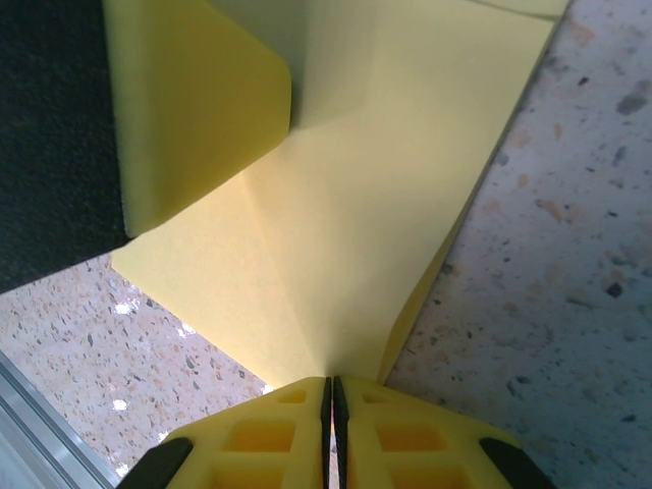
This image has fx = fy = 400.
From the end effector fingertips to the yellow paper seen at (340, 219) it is 0.04 m.
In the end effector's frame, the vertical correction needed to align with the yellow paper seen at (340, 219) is 0.04 m up.
